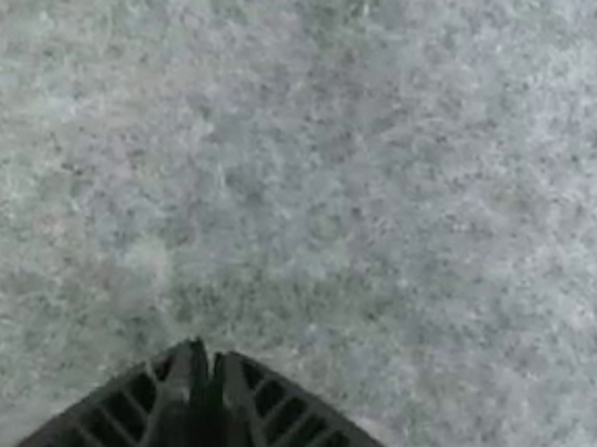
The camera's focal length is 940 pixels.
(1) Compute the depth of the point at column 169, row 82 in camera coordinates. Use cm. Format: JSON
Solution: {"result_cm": 15.3}
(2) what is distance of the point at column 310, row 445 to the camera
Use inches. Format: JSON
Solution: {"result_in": 4.2}
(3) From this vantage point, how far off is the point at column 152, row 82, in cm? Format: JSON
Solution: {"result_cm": 15.2}
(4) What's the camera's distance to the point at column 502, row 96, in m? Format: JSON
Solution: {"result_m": 0.167}
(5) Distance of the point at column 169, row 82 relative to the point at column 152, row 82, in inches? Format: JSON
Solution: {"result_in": 0.1}
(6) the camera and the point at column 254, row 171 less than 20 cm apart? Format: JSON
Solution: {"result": true}
